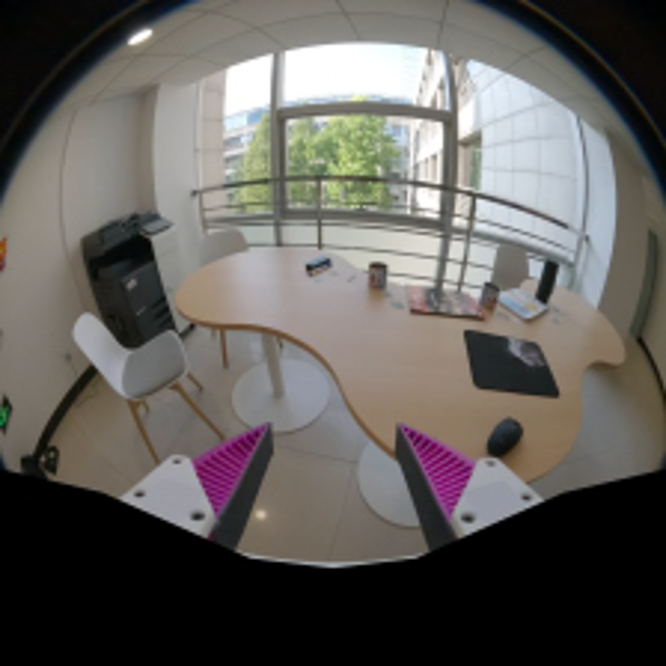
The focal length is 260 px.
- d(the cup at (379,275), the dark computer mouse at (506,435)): 2.3 feet
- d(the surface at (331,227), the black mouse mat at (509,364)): 6.5 feet
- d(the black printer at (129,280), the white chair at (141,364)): 2.3 feet
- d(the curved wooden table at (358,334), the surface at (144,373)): 3.3 feet
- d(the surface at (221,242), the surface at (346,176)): 3.7 feet
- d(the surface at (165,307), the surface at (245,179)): 4.8 feet
